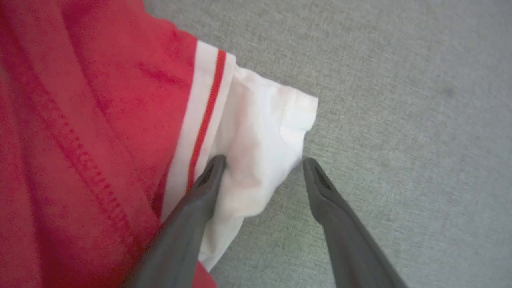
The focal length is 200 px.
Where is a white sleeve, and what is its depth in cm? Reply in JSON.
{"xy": [269, 113], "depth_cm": 9.2}
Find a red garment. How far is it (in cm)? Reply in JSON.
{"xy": [97, 71], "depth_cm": 7.4}
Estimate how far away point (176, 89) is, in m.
0.088
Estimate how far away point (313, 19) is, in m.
0.103
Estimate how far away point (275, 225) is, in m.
0.104
